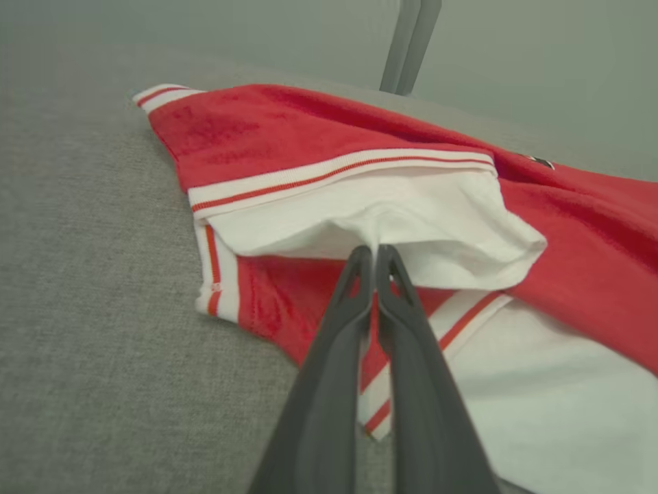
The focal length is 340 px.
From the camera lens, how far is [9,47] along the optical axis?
0.260 metres

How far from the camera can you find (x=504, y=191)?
175 mm

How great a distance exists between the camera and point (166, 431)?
0.118 meters

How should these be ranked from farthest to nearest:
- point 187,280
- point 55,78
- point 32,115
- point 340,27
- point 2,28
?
point 340,27 > point 2,28 > point 55,78 > point 32,115 > point 187,280

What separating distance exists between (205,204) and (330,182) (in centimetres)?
6.0

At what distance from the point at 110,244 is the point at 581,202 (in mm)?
233

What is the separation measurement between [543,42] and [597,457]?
68.8 cm

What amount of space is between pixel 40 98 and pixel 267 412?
24.1cm

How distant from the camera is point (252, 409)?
0.125 meters

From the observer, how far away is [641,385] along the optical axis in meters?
0.131

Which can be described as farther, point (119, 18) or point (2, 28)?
point (119, 18)

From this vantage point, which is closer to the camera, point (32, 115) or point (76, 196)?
point (76, 196)

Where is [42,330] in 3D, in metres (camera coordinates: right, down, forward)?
(-0.106, 0.031, 0.132)

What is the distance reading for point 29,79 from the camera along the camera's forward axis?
233 mm

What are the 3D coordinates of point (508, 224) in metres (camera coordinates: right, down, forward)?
(0.088, -0.011, 0.155)

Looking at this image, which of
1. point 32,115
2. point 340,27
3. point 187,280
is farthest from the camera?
point 340,27

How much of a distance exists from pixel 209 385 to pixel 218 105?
13.8 cm

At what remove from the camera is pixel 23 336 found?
0.129m

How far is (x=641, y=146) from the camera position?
2.250 ft

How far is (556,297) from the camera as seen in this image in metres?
0.143

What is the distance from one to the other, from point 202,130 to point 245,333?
0.356ft

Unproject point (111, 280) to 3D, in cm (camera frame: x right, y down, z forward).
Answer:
(-9.0, 1.4, 14.7)

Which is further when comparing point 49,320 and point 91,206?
point 91,206
